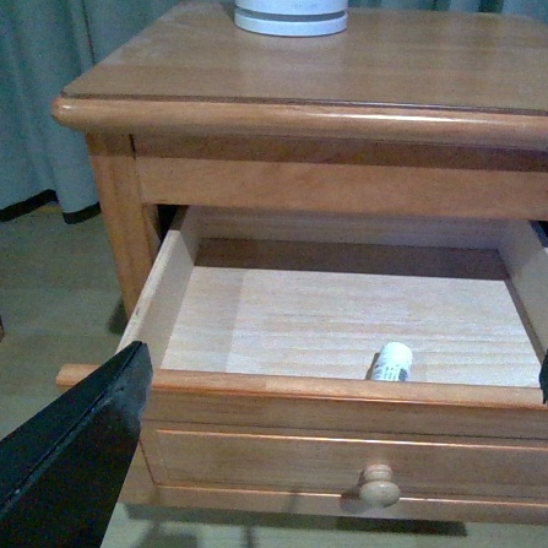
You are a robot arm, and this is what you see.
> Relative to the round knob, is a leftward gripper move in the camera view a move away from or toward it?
Away from.
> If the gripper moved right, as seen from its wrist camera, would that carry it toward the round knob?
Yes.
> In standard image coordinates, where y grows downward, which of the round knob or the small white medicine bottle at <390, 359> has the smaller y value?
The small white medicine bottle.
